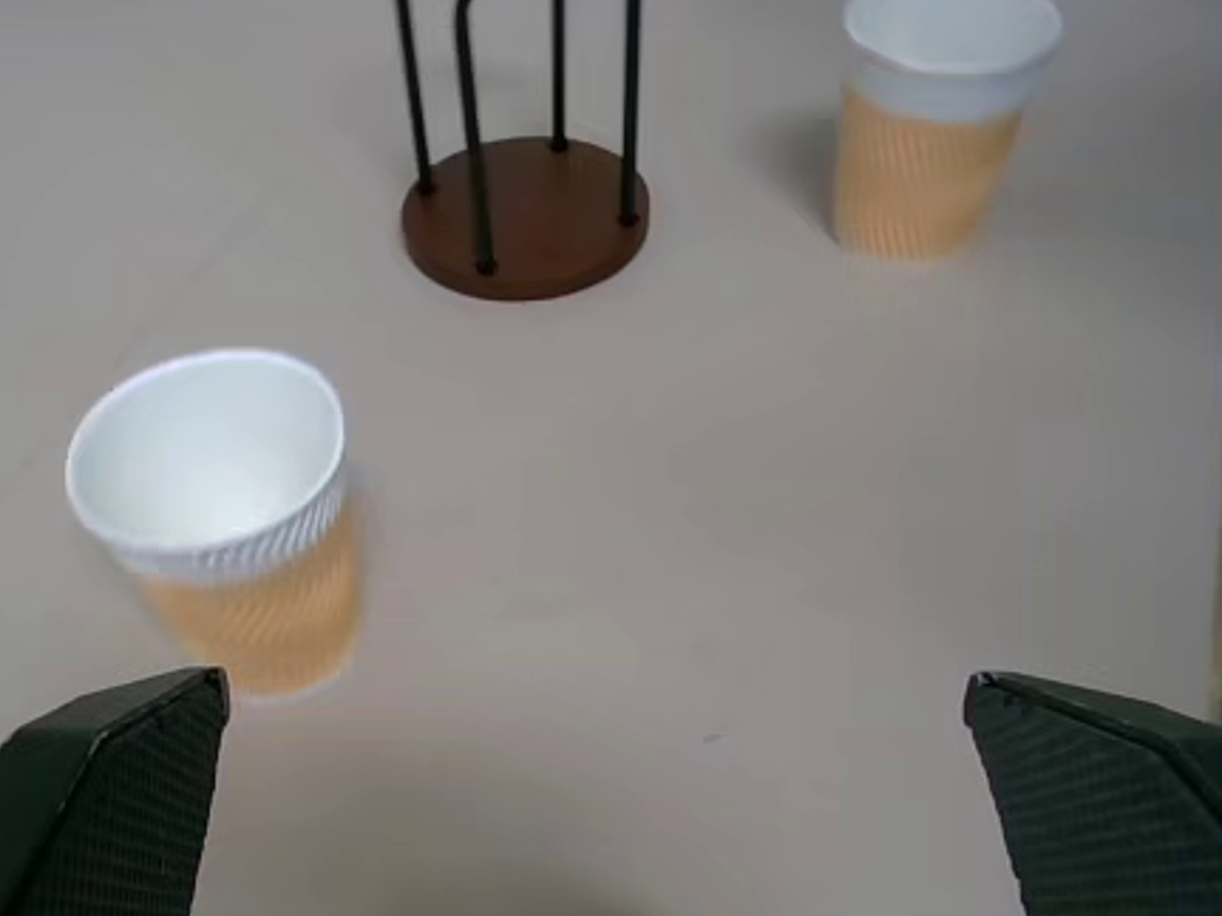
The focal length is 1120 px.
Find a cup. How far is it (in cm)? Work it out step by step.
Location: (208, 463)
Edges: (194, 355), (230, 680)
Span in pixels = sqrt((230 - 194)^2 + (680 - 355)^2) = 327 px
Real span: about 9.4 cm
Distance from the camera = focal length * real span / span in pixels = 1120 * 9.4 / 327 = 32.2 cm
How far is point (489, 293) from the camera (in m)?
0.451
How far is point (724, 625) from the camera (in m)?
0.348
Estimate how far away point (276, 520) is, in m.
0.276
